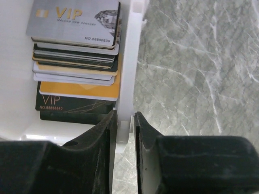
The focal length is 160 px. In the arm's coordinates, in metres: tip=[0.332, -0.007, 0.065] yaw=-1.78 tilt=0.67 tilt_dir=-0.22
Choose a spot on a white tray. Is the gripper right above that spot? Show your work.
White tray: pixel (130, 61)
Where the gripper would land: (129, 113)
Error right in the picture ≈ 0.002 m
Error up in the picture ≈ 0.047 m
Picture right, in the arm's axes = (cos(yaw), sin(yaw)) = (cos(-1.78), sin(-1.78)) = (-0.208, -0.978)
Picture up, in the arm's axes = (-sin(yaw), cos(yaw)) = (0.978, -0.208)
Move = error right * picture right + error up * picture up = 0.002 * (-0.208, -0.978) + 0.047 * (0.978, -0.208) = (0.046, -0.012) m
Target = tip + move = (0.332, -0.007) + (0.046, -0.012) = (0.378, -0.019) m
Length of the move = sqrt(0.046^2 + (-0.012)^2) = 0.048 m
Lined up (within 0.02 m)? 0.048 >= 0.02, so no
